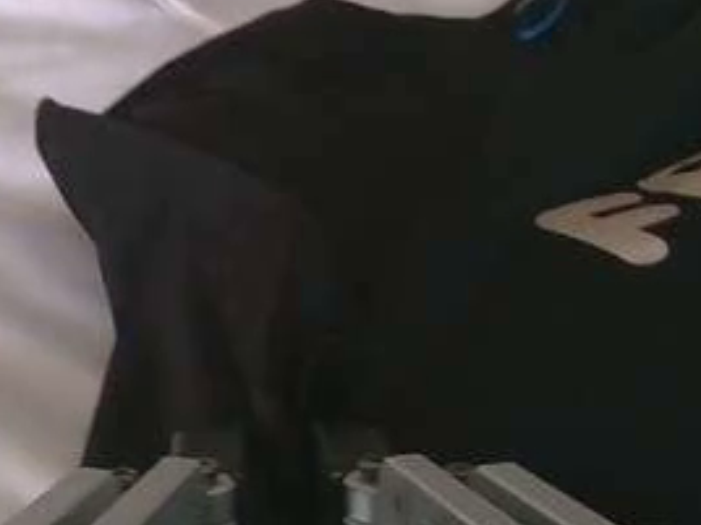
Question: Which one is farther, camera-wise: the point at (370, 40) or the point at (600, 474)?
Answer: The point at (370, 40)

Question: From where this photo was taken, how far away is the point at (226, 319)?
Answer: Approx. 265 mm

Question: what is distance between the point at (579, 424) and the point at (600, 474)
Answer: Approx. 15 mm

Question: What's the z-distance of the point at (579, 424) from the camera?
Answer: Approx. 234 mm

Question: Depth-wise, which is further back, the point at (579, 249) or the point at (37, 207)?
Answer: The point at (37, 207)

